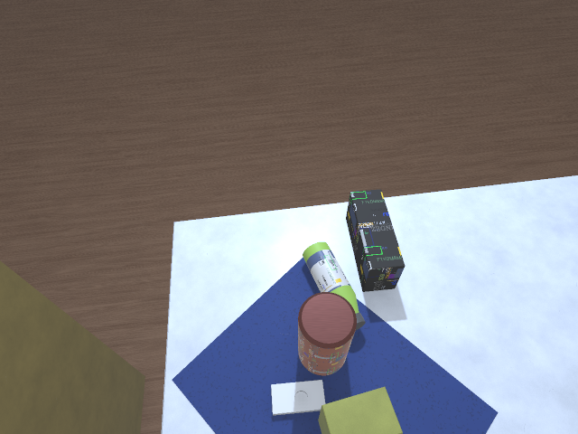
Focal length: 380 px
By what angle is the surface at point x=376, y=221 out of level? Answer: 0°
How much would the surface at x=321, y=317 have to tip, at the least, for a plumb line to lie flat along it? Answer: 90°
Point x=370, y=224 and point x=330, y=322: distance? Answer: 18.9 centimeters
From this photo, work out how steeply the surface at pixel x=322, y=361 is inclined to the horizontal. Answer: 90°
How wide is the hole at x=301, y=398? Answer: 1.7 centimeters
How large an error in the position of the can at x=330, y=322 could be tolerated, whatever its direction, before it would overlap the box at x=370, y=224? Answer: 7.6 centimeters
